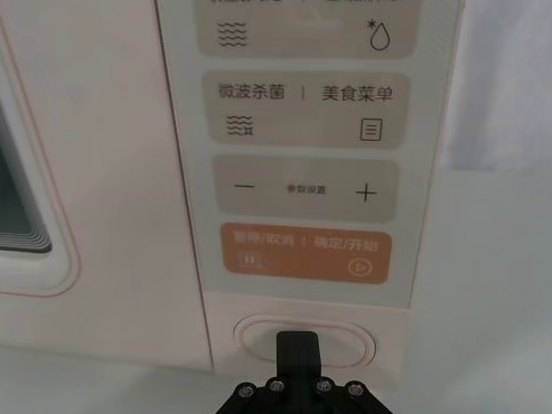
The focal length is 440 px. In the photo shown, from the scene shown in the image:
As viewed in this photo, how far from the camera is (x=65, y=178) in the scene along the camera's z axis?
15.5 centimetres

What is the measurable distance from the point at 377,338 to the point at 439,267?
11.9 centimetres

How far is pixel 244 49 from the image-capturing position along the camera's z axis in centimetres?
11.9

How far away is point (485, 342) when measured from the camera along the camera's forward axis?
0.229 metres

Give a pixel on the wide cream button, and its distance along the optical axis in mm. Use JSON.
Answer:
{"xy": [353, 339], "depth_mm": 176}

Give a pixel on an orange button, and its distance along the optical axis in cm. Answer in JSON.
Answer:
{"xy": [303, 251], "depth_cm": 15.4}

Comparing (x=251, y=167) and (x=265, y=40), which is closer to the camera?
(x=265, y=40)

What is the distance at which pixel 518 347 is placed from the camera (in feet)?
0.741

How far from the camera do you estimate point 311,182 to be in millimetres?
139

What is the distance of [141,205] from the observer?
155mm

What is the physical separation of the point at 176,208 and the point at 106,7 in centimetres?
6.7

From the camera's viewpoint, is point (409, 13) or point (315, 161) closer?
point (409, 13)

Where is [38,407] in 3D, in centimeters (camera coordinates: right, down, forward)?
(-10.9, 9.3, 20.5)

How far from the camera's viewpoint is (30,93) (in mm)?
139

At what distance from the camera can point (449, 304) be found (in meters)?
0.251

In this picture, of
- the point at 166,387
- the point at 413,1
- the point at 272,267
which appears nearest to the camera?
the point at 413,1

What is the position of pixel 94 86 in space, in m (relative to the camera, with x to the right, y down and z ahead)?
(-0.056, -0.037, 0.133)

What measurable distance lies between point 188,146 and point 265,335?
0.283ft

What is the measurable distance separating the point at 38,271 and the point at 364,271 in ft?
0.443
